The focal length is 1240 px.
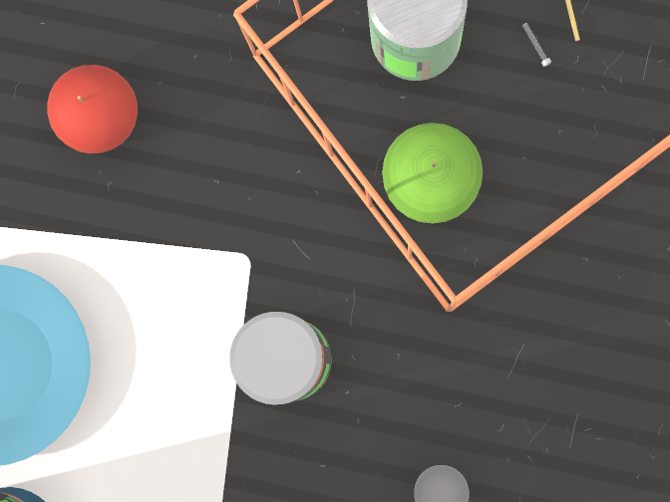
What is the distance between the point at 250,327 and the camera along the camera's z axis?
2.891 feet

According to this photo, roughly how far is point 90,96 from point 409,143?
0.817ft

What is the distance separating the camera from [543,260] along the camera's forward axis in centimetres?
99.6

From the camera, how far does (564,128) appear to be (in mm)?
1006

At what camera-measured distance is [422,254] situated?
2.881 ft

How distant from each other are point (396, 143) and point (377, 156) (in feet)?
0.184

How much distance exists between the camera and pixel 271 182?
101.5 centimetres

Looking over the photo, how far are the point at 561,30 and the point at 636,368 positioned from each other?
282 mm

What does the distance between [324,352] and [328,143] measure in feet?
0.534

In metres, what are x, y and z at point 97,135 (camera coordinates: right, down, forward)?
(-0.185, -0.090, 0.971)

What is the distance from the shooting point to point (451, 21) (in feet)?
2.977

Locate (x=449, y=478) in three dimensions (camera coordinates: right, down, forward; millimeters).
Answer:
(87, 174, 946)

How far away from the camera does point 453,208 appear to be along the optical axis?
94.9 cm

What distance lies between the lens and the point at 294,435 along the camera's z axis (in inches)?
39.10

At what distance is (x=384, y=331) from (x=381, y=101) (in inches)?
7.42

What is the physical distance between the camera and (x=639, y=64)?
100.7cm

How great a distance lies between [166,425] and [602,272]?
37.2cm

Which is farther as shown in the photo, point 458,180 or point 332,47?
point 332,47

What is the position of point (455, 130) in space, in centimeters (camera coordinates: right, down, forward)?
(9.3, -9.3, 95.5)
